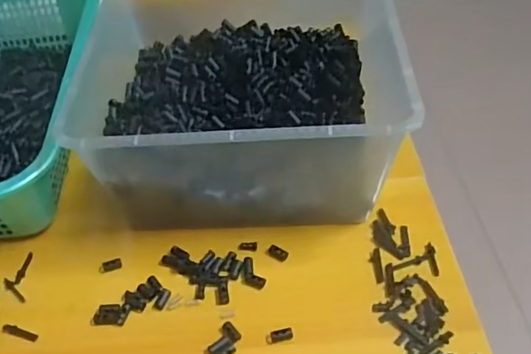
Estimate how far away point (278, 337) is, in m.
0.470
